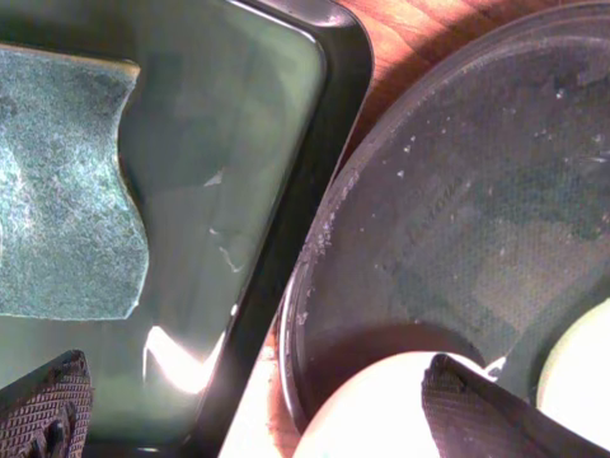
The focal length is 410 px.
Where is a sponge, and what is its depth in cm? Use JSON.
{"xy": [51, 191], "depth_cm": 17.0}
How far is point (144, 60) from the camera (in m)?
0.186
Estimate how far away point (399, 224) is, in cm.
25.1
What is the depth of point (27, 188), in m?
0.166
